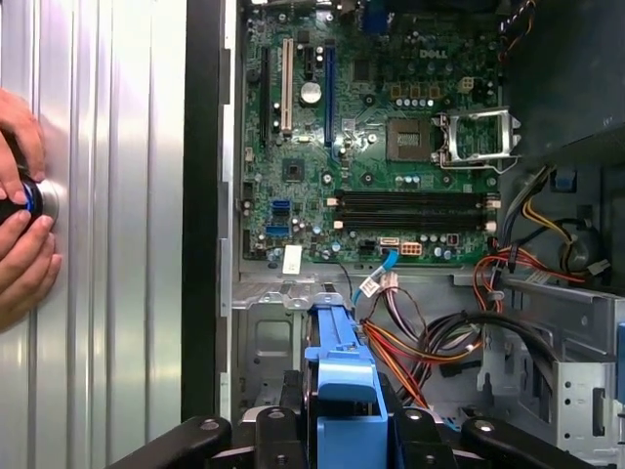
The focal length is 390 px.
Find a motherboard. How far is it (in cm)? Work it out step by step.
Location: (344, 183)
Endpoints: (367, 260), (373, 19)
Size in the image = sqrt((373 - 367)^2 + (260 - 19)^2) = 241 px
Physical size ≈ 22.8 cm
Distance = focal length * physical size / size in the image = 390 * 22.8 / 241 = 36.9 cm
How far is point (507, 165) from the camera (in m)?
0.351
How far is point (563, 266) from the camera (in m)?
0.352
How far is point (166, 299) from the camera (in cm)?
38.8
